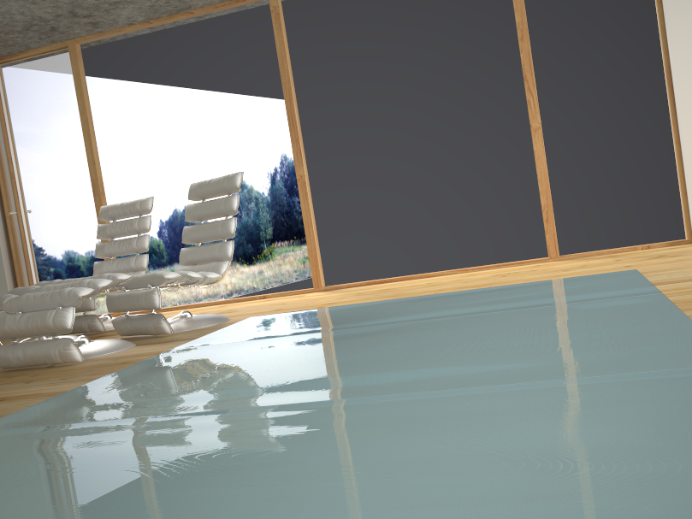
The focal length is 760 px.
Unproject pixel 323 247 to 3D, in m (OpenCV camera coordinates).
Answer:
(-0.18, -0.10, 6.18)

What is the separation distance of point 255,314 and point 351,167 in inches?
62.0

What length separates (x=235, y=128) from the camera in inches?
248

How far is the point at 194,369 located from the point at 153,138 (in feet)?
12.4

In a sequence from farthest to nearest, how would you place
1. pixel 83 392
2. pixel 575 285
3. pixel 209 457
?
pixel 575 285 > pixel 83 392 > pixel 209 457

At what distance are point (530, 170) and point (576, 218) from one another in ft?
1.63

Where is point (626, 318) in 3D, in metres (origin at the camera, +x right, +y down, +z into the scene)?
(1.05, 0.22, 2.82)

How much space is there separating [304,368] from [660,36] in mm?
4045

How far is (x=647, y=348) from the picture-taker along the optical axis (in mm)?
2262

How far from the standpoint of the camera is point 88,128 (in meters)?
6.64

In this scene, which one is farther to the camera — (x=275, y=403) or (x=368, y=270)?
(x=368, y=270)

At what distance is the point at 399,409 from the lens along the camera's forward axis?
78.3 inches

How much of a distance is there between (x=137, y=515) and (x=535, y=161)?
4.74 metres

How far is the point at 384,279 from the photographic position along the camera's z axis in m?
6.07

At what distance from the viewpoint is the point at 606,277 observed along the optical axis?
13.7 feet

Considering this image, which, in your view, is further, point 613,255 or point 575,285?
point 613,255

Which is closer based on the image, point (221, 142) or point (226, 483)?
point (226, 483)

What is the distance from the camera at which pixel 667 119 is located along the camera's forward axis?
5.41m

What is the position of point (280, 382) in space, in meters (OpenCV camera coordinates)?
(-0.23, 0.42, 2.61)

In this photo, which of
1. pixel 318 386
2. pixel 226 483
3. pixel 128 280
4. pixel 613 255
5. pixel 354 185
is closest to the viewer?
pixel 226 483

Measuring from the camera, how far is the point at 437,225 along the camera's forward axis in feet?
19.4

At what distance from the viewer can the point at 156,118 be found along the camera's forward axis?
648cm

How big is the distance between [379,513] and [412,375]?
1.10 meters
